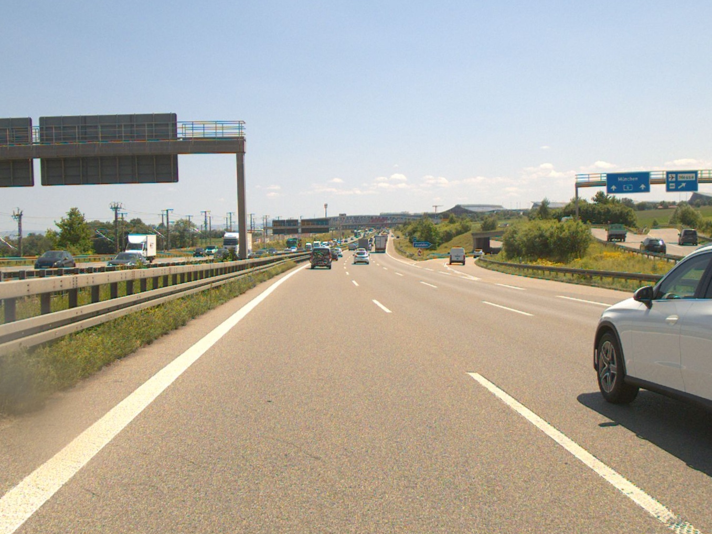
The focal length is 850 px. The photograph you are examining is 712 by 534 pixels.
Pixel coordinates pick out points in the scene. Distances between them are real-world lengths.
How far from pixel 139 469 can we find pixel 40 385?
8.28 ft

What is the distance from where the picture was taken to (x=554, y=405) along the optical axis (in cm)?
892

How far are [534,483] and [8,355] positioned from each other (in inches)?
222

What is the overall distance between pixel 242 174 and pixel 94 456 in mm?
47802

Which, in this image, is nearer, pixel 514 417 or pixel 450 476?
pixel 450 476

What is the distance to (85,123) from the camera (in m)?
54.5

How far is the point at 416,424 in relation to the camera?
25.9 feet

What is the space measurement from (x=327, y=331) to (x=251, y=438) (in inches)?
400

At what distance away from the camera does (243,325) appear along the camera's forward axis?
18.3 metres

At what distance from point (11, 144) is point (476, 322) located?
43.5m

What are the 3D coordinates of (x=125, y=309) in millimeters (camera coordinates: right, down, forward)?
(-3971, 695, 14472)

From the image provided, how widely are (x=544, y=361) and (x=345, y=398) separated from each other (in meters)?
4.52

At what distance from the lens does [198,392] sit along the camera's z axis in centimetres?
938

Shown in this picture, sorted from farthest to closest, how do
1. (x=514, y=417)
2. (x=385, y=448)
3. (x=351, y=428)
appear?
(x=514, y=417), (x=351, y=428), (x=385, y=448)

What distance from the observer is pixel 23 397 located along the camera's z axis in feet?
25.6

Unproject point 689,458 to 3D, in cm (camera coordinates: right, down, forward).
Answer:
(259, 142, 670)

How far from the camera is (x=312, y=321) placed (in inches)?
772

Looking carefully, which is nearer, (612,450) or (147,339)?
(612,450)

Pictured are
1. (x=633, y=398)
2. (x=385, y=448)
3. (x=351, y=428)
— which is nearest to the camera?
(x=385, y=448)

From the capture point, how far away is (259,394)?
30.7 feet

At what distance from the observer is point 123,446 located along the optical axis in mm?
6738

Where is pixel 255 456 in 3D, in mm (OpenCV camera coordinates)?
(-771, 1377, 6469)

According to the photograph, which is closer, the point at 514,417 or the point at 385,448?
the point at 385,448
